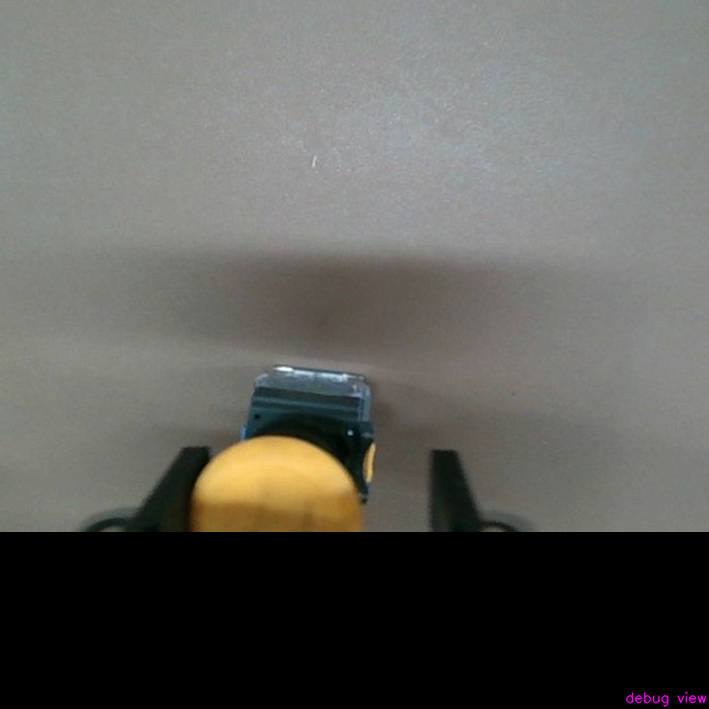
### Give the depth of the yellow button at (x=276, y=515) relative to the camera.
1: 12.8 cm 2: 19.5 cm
1: 12.8 cm

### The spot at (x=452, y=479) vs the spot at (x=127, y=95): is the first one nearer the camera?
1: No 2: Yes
2: Yes

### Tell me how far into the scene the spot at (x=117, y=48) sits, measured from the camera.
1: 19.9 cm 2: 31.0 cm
1: 19.9 cm

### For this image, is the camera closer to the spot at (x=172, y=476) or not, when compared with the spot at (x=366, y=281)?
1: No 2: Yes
2: Yes

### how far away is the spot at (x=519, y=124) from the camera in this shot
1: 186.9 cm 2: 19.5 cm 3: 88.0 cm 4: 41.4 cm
2: 19.5 cm

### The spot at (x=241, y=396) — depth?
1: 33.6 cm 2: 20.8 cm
2: 20.8 cm

